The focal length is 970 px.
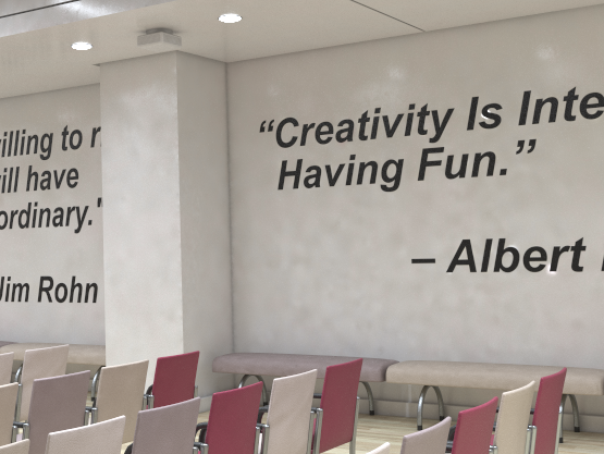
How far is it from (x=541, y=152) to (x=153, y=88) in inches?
147

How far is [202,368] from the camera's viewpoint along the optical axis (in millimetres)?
9490

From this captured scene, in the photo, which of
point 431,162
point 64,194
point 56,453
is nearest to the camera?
point 56,453

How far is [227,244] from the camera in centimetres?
994

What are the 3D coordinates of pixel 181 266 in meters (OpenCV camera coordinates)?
(-1.16, 0.38, 9.25)

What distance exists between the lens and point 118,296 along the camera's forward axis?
965 cm

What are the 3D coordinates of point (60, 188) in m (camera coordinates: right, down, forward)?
(-2.85, -0.45, 11.21)

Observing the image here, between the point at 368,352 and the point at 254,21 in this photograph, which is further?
the point at 368,352

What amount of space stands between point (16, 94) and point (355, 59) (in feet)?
14.7

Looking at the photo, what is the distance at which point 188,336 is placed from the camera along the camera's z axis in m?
9.31

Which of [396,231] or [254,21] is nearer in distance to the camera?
[254,21]

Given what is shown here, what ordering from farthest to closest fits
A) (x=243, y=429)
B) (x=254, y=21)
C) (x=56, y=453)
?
(x=254, y=21) > (x=243, y=429) > (x=56, y=453)

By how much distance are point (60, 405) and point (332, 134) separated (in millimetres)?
4688

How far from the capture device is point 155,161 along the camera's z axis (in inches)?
371

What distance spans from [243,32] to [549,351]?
3.82 meters

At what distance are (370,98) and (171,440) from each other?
543cm

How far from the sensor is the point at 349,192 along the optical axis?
30.5 feet

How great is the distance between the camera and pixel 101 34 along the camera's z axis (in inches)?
331

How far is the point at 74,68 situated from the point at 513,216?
469 cm

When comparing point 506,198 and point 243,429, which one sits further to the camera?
point 506,198

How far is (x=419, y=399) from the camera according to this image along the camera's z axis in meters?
8.33

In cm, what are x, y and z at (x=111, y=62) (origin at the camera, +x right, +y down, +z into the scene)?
(-194, -168, 971)

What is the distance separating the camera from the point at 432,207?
29.1 feet
